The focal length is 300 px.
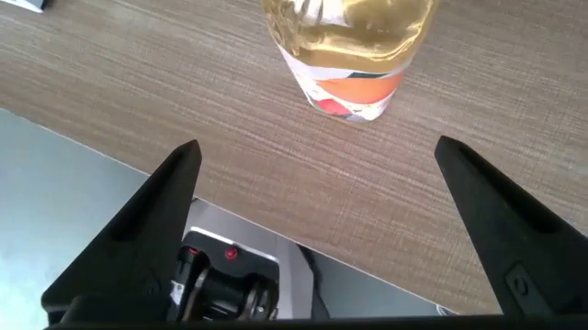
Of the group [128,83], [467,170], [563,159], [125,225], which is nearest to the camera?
[125,225]

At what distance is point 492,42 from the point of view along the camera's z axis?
0.210m

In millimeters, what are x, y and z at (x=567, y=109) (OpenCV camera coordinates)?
(183, -37, 198)

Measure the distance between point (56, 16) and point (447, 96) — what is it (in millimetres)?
352

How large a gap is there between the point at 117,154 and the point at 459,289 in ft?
0.940

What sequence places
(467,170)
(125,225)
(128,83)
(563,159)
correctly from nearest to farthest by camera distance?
(125,225), (467,170), (563,159), (128,83)

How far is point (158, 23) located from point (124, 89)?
0.065m

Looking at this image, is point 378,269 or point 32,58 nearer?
point 378,269

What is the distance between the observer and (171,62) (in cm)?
25.7

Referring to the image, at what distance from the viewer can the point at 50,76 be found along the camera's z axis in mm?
277

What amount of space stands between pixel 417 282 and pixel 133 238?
0.634ft

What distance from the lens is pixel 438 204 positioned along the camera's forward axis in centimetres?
20.9

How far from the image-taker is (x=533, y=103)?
20.2cm

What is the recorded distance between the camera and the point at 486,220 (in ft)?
0.302

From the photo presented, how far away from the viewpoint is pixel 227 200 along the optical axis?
23.7 centimetres

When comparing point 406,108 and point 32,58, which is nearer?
point 406,108

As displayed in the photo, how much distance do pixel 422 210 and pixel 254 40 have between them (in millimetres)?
185

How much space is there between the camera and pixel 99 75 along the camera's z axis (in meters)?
0.268

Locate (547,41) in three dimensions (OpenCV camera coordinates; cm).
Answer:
(17.3, -8.4, 20.3)

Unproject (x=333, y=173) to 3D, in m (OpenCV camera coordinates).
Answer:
(0.031, 0.007, 0.224)

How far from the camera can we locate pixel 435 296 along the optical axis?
0.673ft

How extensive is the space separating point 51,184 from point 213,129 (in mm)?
1158

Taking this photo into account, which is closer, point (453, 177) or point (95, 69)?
point (453, 177)
